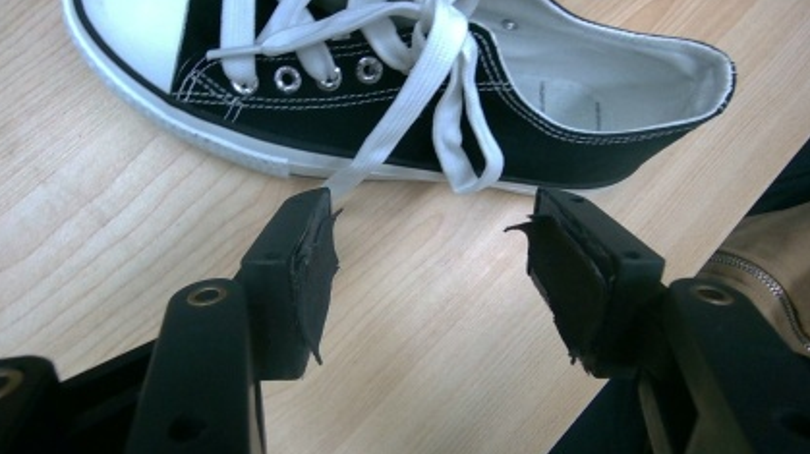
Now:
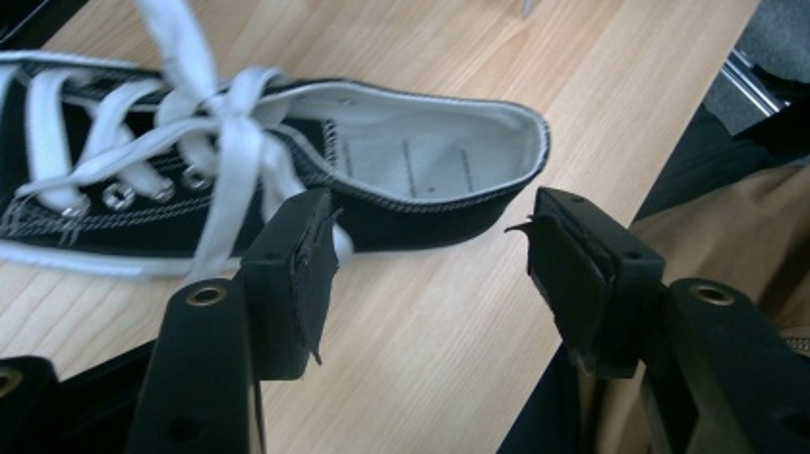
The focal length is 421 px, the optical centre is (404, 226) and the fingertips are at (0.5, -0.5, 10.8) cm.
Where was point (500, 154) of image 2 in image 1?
[650, 105]
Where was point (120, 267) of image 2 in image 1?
[268, 155]
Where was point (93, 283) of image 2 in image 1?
[230, 171]
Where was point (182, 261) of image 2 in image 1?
[329, 158]
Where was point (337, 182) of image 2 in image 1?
[512, 92]
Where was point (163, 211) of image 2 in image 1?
[326, 101]
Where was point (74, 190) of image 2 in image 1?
[255, 62]
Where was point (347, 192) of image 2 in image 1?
[514, 105]
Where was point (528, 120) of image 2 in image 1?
[713, 60]
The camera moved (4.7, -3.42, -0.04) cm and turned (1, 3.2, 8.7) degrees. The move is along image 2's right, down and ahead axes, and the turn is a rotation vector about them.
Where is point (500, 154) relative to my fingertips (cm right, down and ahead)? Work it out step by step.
Same point in image 1: (650, 105)
Lens distortion: small
Corrected for the turn = (650, 105) rotated by (-1, -3.2, -8.7) degrees = (599, 83)
Disparity in x = 599 - 500 = 99 px
Pixels from centre = 599 - 404 = 195 px
Depth = (focal length * move right - pixels from centre * move ahead) / disparity = (421 * 4.7 - 195 * (-0.04)) / 99 = (1978.7 - (-7.8)) / 99 = 1986.5 / 99 = 20.1 cm
Right of the camera = (x - centre x) * depth / focal length = (500 - 404) * 20.1 / 421 = 4.6 cm
Down from the camera = (y - centre y) * depth / focal length = (154 - 226) * 20.1 / 421 = -3.4 cm
Offset = (right, down, depth) - fingertips = (4.6, -3.4, 20.1) - (0.5, -0.5, 10.8) = (4.1, -2.9, 9.3) cm
Is that point where the fingertips would close? no
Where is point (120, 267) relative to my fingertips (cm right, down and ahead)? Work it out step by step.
Same point in image 1: (268, 155)
Lens distortion: small
Corrected for the turn = (268, 155) rotated by (-1, -3.2, -8.7) degrees = (233, 185)
Disparity in x = 233 - 120 = 113 px
Pixels from centre = 233 - 404 = -171 px
Depth = (focal length * move right - pixels from centre * move ahead) / disparity = (421 * 4.7 - (-171) * (-0.04)) / 113 = (1978.7 - 6.84) / 113 = 1971.86 / 113 = 17.5 cm
Right of the camera = (x - centre x) * depth / focal length = (120 - 404) * 17.5 / 421 = -11.8 cm
Down from the camera = (y - centre y) * depth / focal length = (267 - 226) * 17.5 / 421 = 1.7 cm
Offset = (right, down, depth) - fingertips = (-11.8, 1.7, 17.5) - (0.5, -0.5, 10.8) = (-12.3, 2.2, 6.7) cm
Is that point where the fingertips would close? no
